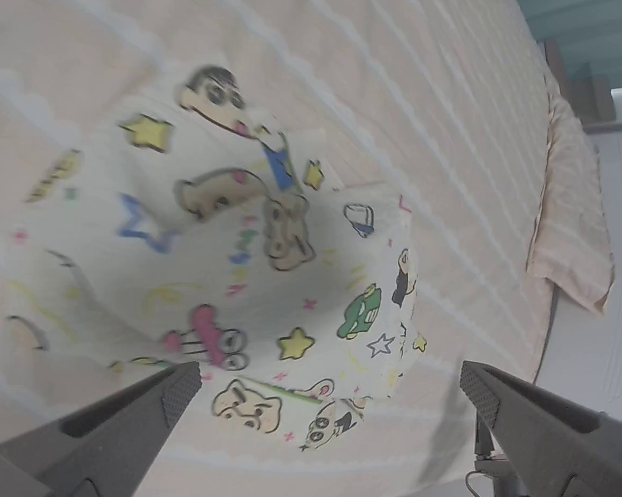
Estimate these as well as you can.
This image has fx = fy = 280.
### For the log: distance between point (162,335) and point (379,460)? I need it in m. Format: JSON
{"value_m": 0.336}

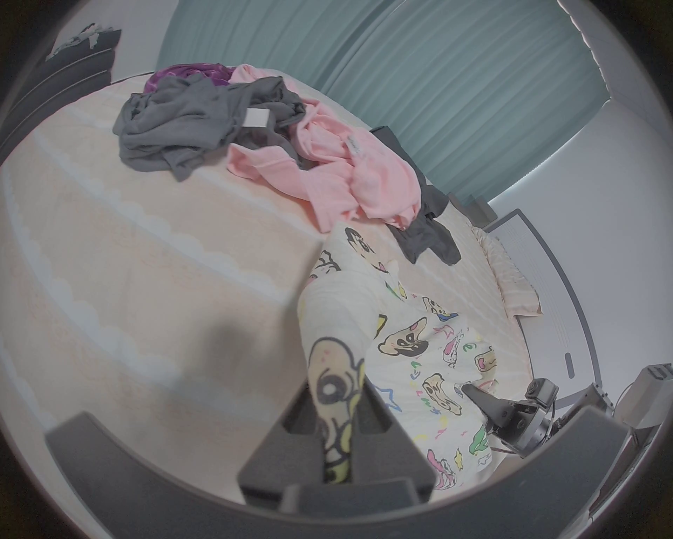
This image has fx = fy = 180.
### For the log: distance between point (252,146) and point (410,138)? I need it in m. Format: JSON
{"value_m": 1.444}

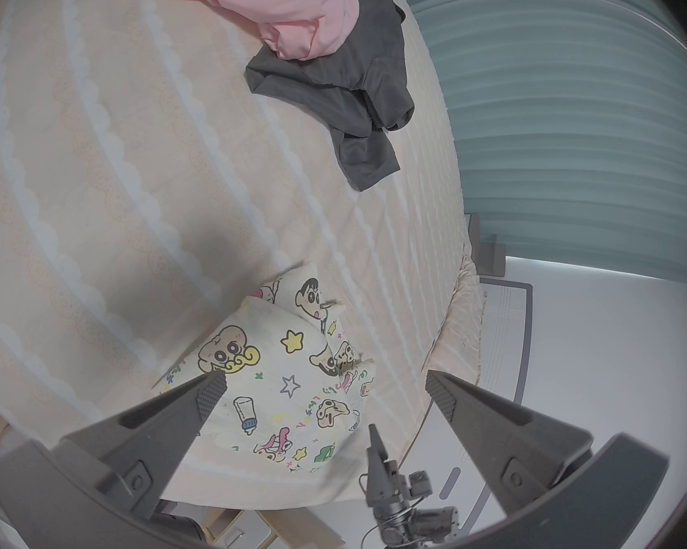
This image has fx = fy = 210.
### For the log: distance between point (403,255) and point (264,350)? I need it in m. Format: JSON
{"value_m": 0.372}

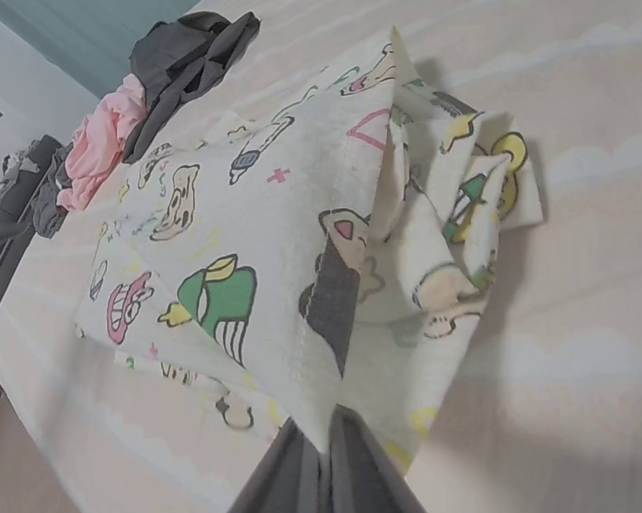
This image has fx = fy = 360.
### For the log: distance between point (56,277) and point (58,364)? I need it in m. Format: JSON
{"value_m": 0.219}

